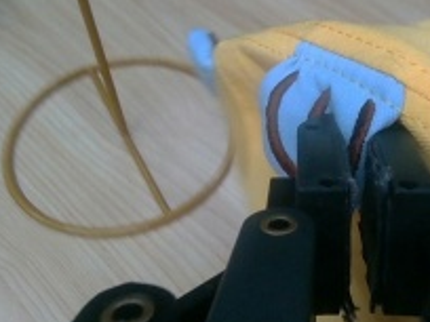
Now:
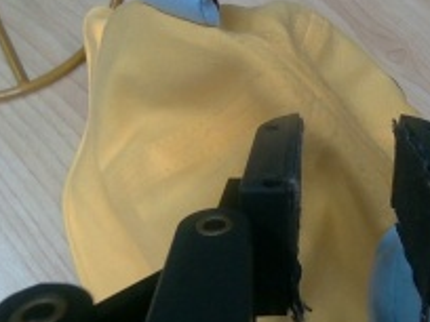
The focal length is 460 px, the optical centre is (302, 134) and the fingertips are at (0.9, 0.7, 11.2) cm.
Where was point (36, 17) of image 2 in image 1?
[172, 159]
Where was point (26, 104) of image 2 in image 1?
[170, 230]
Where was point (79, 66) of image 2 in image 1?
[210, 194]
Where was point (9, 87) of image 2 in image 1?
[155, 216]
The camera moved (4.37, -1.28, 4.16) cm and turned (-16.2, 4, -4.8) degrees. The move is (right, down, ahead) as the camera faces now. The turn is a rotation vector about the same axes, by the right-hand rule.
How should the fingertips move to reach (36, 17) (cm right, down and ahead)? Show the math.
Match in image 1: (172, 159)
Lens distortion: small
Corrected for the turn = (172, 159) rotated by (16.2, -4, 4.8) degrees = (136, 13)
Shift in x = 136 - 36 = 100 px
Pixels from centre = 136 - 302 = -166 px
Depth = (focal length × move right - pixels from centre × move ahead) / shift = (460 × 4.37 - (-166) × 4.16) / 100 = (2010.2 - (-690.56)) / 100 = 2700.76 / 100 = 27.0 cm
Right of the camera ≈ -15.8 cm
Down from the camera ≈ -6.9 cm
Offset = (right, down, depth) - fingertips = (-15.8, -6.9, 27.0) - (0.9, 0.7, 11.2) = (-16.7, -7.6, 15.8) cm
Between the fingers? no
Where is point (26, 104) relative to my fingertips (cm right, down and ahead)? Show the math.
Match in image 1: (170, 230)
Lens distortion: small
Corrected for the turn = (170, 230) rotated by (16.2, -4, 4.8) degrees = (134, 86)
Shift in x = 134 - 26 = 108 px
Pixels from centre = 134 - 302 = -168 px
Depth = (focal length × move right - pixels from centre × move ahead) / shift = (460 × 4.37 - (-168) × 4.16) / 108 = (2010.2 - (-698.88)) / 108 = 2709.08 / 108 = 25.1 cm
Right of the camera ≈ -15.2 cm
Down from the camera ≈ -1.7 cm
Offset = (right, down, depth) - fingertips = (-15.2, -1.7, 25.1) - (0.9, 0.7, 11.2) = (-16.1, -2.4, 13.9) cm
Between the fingers? no
